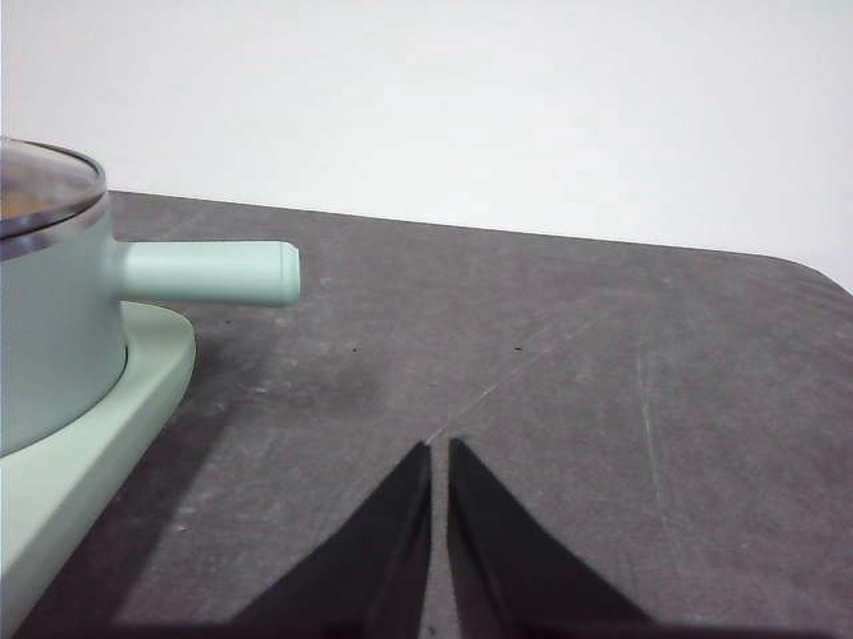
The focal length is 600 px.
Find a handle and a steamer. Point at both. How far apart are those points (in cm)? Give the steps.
Handle: pixel (207, 269), depth ≈ 27.2 cm
Steamer: pixel (47, 328), depth ≈ 23.7 cm
Offset across the image ≈ 5.5 cm
Depth offset = 27.2 − 23.7 = 3.5 cm
Straight-line distance = √(offset across the image² + depth offset²) = √(5.5² + 3.5²) = 6.5 cm
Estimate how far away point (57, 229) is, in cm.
23.1
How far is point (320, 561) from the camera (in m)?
0.08
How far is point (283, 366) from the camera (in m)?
0.41
